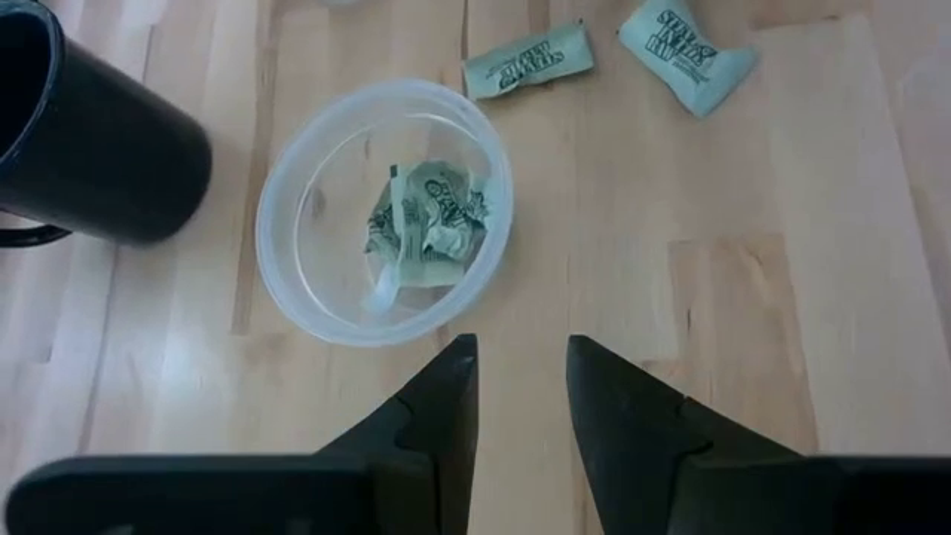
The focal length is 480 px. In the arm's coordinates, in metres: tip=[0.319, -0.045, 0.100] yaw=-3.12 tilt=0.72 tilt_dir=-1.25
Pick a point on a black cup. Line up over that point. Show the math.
Black cup: at (82, 141)
Going straight down, the gripper lands at: (564, 392)
Gap right in the image ≈ -0.202 m
Gap up in the image ≈ 0.109 m
Image right, in the arm's axes = (cos(yaw), sin(yaw)) = (cos(-3.12), sin(-3.12)) = (-1.000, -0.022)
Image up, in the arm's axes = (-sin(yaw), cos(yaw)) = (0.022, -1.000)
Move = gap right · image right + gap up · image up = -0.202 · (-1.000, -0.022) + 0.109 · (0.022, -1.000) = (0.204, -0.105) m
Target = tip + move = (0.319, -0.045) + (0.204, -0.105) = (0.523, -0.150) m
Length of the move = √(0.204² + (-0.105)²) = 0.229 m
Lined up before the move (within 0.02 m)? 0.229 ≥ 0.02, so no
